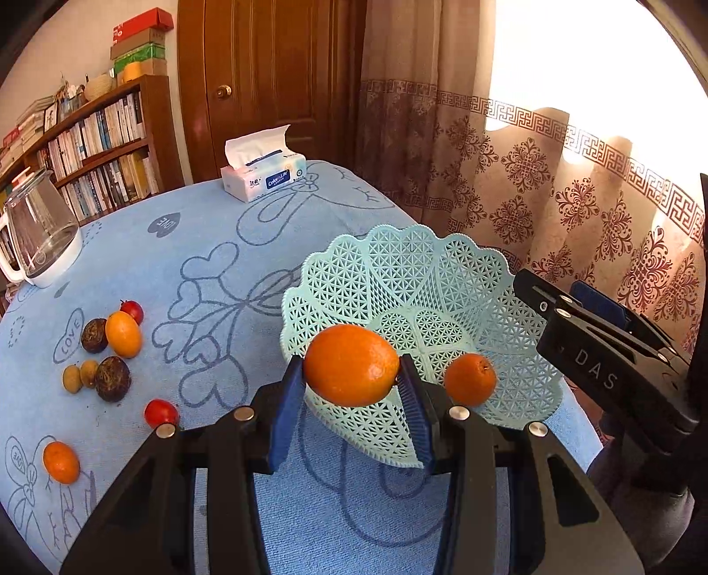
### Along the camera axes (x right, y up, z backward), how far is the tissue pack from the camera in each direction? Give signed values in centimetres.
[-14.4, 20.5, -39.2]

